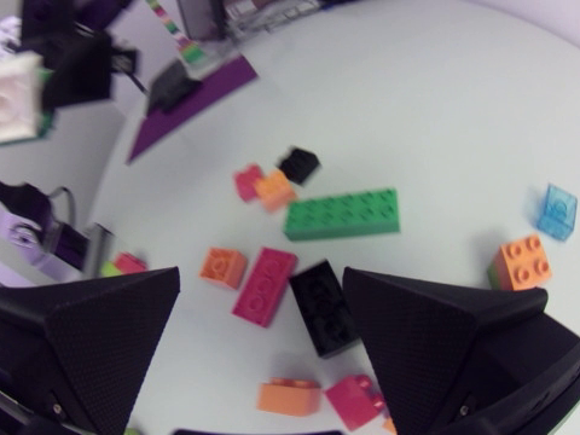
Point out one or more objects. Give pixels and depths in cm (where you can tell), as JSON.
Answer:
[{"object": "red brick", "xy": [265, 286], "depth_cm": 21.2}, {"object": "long green brick", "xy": [342, 214], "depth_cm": 21.3}, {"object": "orange brick", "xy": [224, 266], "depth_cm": 23.2}, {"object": "clear blue brick", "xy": [554, 209]}, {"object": "small black brick", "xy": [300, 163], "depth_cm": 26.9}]

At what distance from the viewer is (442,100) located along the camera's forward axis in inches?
10.34

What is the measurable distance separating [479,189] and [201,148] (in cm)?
38.8

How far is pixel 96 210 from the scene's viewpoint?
18.86 inches

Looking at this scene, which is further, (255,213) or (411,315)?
(255,213)

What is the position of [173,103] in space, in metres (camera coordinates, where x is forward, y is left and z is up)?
(0.583, 0.279, 0.277)

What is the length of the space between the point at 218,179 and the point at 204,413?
0.271 meters

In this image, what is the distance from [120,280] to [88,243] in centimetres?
35.4

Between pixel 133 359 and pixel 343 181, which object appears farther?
pixel 343 181

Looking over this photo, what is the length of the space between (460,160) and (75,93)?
0.974 ft

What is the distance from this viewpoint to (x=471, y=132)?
22.4 cm

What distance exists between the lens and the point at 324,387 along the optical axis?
0.162m

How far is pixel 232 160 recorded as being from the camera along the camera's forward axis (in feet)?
1.165

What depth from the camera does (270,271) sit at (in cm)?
21.9

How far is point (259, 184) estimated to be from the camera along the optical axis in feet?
0.887

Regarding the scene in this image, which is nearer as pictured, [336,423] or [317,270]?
[336,423]

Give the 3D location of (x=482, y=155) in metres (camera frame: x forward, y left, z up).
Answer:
(0.206, -0.182, 0.054)

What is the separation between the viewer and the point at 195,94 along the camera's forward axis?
1.950 ft
